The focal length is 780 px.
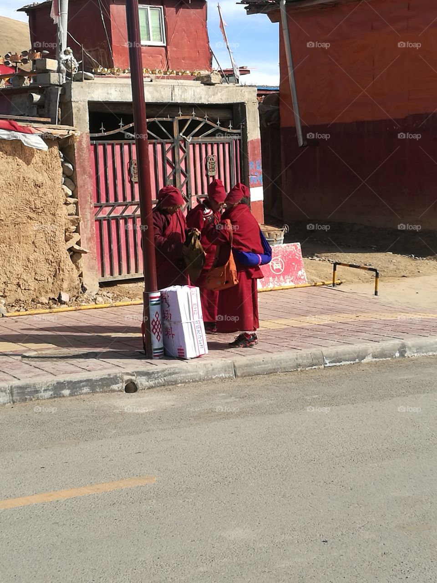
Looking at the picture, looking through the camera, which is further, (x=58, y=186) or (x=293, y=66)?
(x=293, y=66)

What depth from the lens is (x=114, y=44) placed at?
714 inches

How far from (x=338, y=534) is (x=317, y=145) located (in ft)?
56.6

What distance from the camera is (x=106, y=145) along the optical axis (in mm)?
12273

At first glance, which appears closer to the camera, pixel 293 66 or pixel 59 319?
pixel 59 319

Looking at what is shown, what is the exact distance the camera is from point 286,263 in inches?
525

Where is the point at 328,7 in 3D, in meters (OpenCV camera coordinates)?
(2.74, -7.03, 19.33)

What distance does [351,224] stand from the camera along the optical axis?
65.1ft

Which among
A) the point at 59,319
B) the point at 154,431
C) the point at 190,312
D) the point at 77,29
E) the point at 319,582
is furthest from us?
the point at 77,29

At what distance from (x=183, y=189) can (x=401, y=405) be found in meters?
7.70

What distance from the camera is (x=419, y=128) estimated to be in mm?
17859

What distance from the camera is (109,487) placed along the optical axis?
477cm

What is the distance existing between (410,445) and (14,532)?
283 cm

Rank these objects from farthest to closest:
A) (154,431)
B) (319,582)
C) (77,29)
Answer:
1. (77,29)
2. (154,431)
3. (319,582)

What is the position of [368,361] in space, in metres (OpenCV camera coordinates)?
(1.66, 0.78, 8.66)

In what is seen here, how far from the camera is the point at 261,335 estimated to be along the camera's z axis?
9461 millimetres

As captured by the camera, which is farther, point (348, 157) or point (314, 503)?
point (348, 157)

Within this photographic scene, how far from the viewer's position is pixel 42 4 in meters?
20.2

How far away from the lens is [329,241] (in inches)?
760

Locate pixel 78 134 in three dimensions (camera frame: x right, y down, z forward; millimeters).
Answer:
(-2081, -2331, 11594)

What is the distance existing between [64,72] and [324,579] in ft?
31.9

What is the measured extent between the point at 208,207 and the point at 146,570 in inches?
222

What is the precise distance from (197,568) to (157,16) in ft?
57.3
